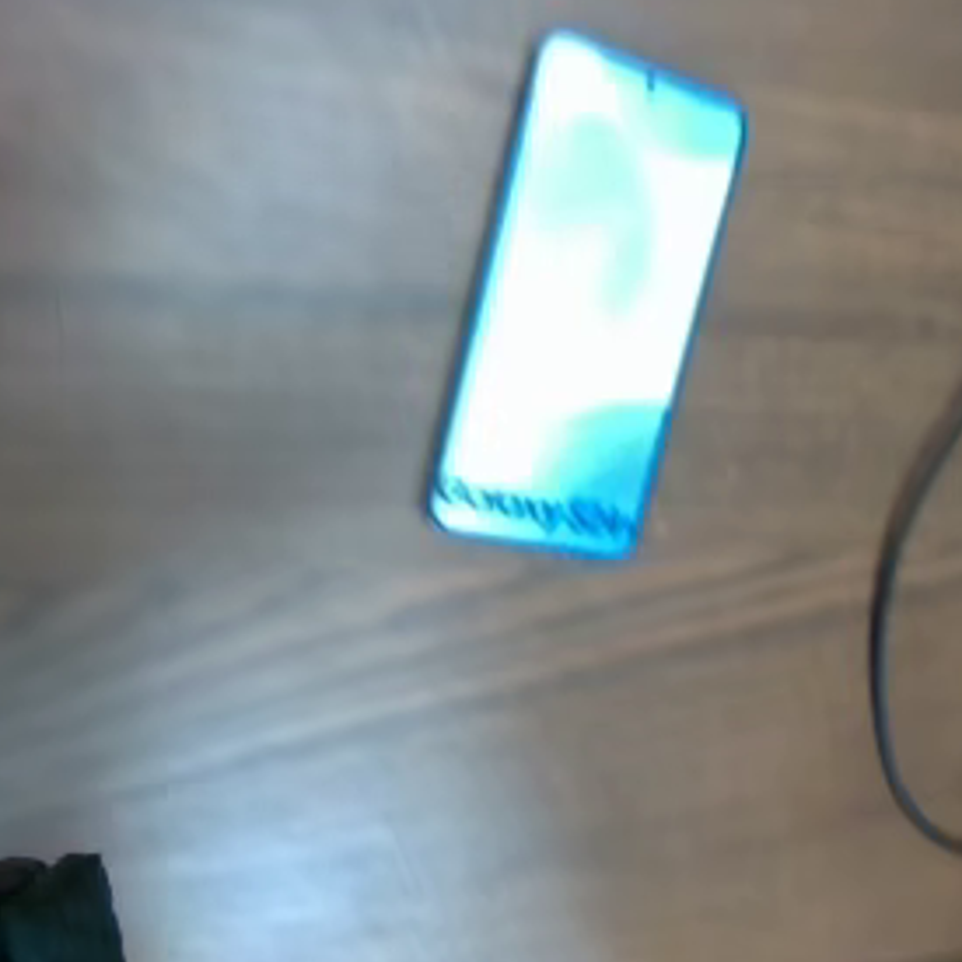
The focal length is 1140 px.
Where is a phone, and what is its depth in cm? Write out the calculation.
Position in the image: (627, 134)
Opposite edges: (528, 544), (648, 65)
Size in pixels = √((648 - 528)² + (544 - 65)²) = 494 px
True size ≈ 15.5 cm
Depth = focal length · true size / size in pixels = 1140 · 15.5 / 494 = 35.8 cm
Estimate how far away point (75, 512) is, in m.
0.325
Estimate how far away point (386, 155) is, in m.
0.330
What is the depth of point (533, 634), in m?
0.391
